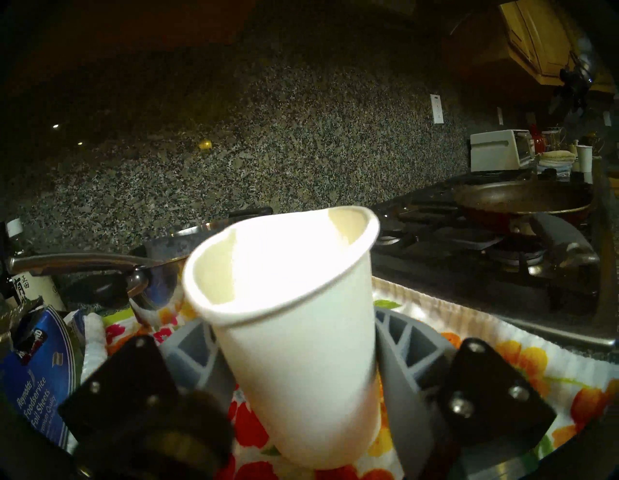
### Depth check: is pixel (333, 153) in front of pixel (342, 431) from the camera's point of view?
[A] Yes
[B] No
[B]

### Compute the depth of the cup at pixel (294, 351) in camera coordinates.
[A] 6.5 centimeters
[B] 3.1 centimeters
[A]

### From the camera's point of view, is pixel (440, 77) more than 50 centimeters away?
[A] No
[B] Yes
[B]

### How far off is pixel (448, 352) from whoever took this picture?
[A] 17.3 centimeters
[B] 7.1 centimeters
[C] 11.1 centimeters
[B]

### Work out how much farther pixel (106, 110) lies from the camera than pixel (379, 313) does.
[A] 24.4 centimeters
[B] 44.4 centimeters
[A]

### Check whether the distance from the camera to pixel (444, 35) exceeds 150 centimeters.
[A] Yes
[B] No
[B]

